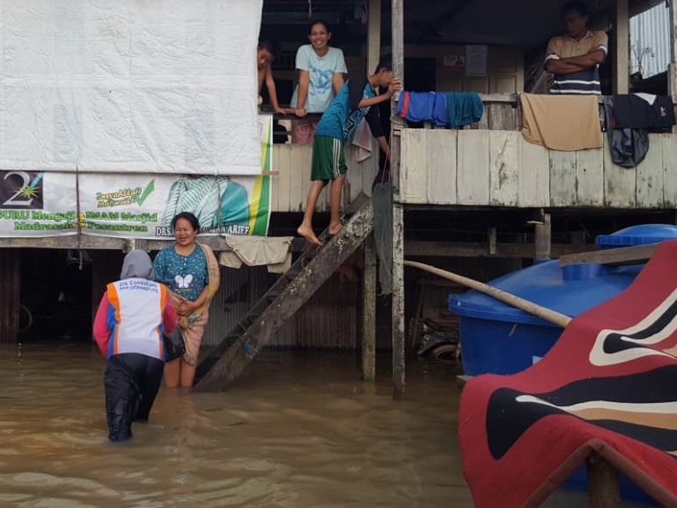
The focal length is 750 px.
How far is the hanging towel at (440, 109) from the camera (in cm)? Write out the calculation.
Edge pixels: (438, 92), (441, 126)
Physical span ≈ 37.5 cm
Span in pixels = √((441 − 438)² + (126 − 92)²) = 34 px
Depth = focal length × physical span / span in pixels = 750 × 37.5 / 34 = 827.2 cm
